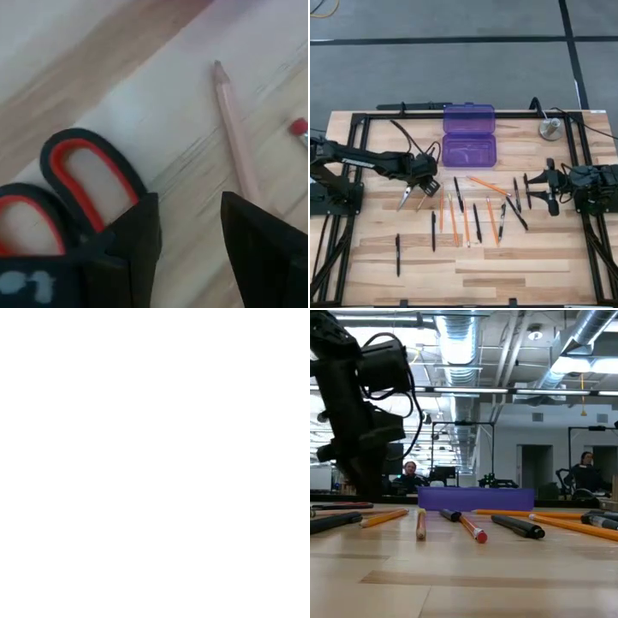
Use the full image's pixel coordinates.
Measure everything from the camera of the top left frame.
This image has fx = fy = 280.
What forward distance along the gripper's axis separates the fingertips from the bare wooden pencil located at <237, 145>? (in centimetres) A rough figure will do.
3
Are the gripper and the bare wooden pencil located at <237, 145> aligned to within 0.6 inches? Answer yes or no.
no
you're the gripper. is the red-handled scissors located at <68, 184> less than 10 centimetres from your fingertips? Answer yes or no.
yes
